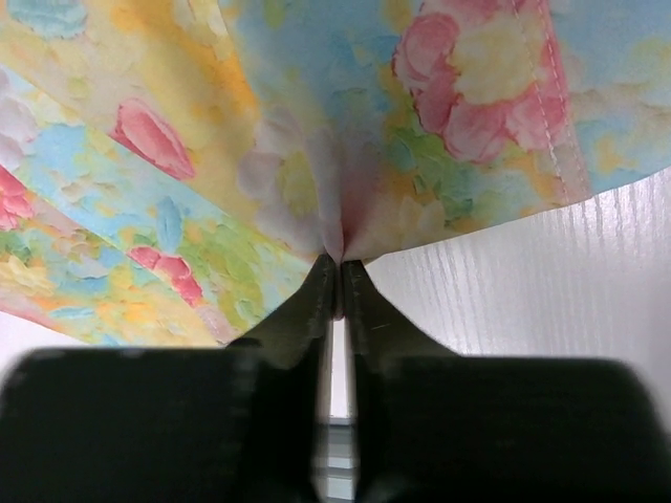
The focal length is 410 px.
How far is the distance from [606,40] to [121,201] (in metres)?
0.18

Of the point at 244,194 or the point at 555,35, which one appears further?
the point at 244,194

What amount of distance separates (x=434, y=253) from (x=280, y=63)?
91mm

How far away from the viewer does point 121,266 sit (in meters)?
0.20

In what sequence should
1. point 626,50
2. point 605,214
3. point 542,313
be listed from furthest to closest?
point 542,313 > point 605,214 > point 626,50

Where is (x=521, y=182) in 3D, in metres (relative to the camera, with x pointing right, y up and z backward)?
(0.063, 0.021, -0.135)

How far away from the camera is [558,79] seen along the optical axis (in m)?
0.12

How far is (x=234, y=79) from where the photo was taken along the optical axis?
0.14 metres

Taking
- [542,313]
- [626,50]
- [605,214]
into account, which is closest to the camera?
[626,50]

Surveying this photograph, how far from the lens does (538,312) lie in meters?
0.17

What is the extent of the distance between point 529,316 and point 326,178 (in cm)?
10.2

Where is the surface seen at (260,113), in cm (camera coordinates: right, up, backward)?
(-2.4, 4.6, -14.4)

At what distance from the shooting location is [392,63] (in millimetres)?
125

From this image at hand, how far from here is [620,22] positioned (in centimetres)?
10.8

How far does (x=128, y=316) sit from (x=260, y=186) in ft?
0.36

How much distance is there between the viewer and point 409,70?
0.12 metres

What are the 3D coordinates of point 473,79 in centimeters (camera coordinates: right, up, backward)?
(4.3, 5.0, -12.2)

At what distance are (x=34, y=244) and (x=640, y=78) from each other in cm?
24.4

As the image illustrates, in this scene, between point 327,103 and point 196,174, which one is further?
point 196,174

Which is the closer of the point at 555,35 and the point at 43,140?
the point at 555,35

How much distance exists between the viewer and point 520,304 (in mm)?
167

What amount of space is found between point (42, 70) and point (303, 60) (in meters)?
0.10

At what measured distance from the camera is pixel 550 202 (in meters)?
0.14
